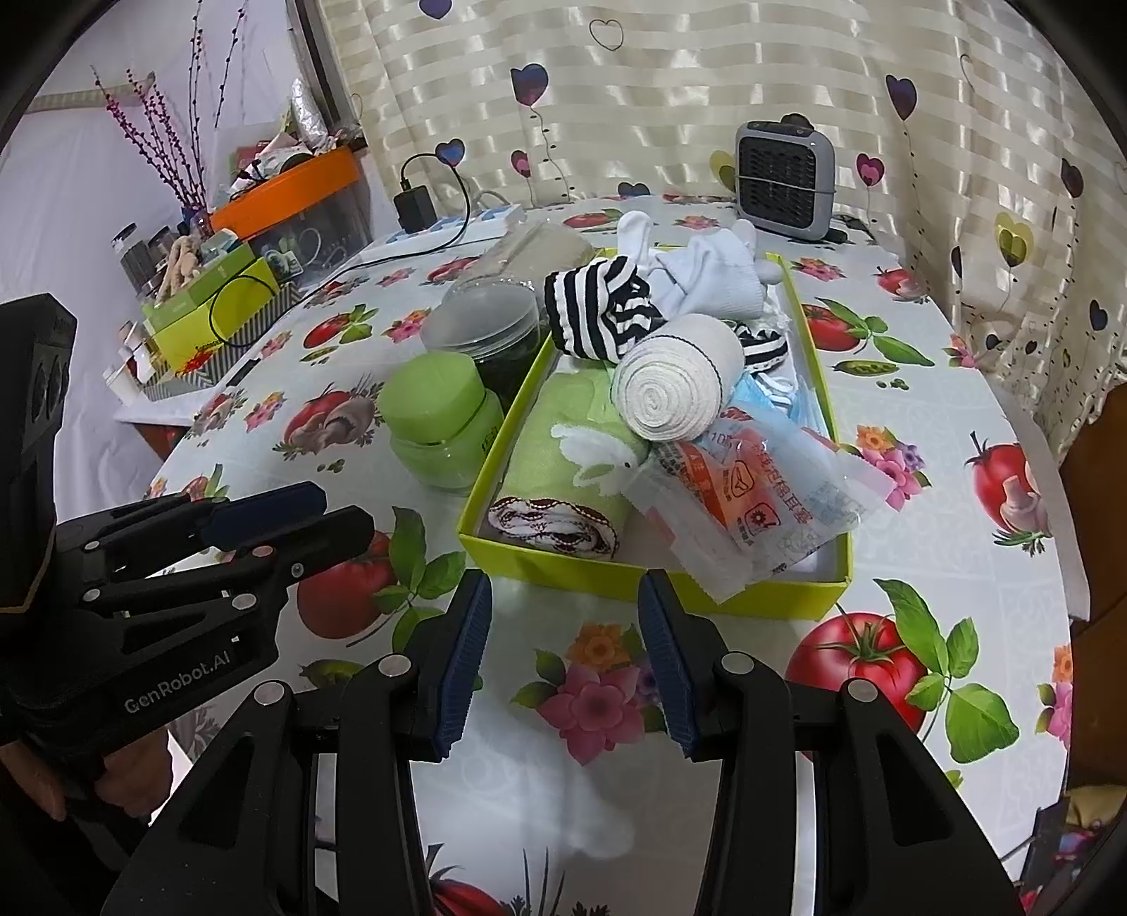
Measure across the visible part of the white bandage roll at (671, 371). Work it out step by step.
Actual size ≈ 4.0 cm
Endpoints: (636, 344), (720, 410)
Size in pixels = √((720 - 636)² + (410 - 344)²) = 107 px
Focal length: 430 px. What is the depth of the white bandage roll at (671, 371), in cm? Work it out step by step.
Distance = focal length × actual size / size in pixels = 430 × 4.0 / 107 = 16.1 cm
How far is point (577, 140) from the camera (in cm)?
47.6
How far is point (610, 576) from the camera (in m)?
0.158
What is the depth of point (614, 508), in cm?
16.3
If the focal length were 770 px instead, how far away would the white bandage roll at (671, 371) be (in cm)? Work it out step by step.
Distance = focal length × actual size / size in pixels = 770 × 4.0 / 107 = 28.8 cm
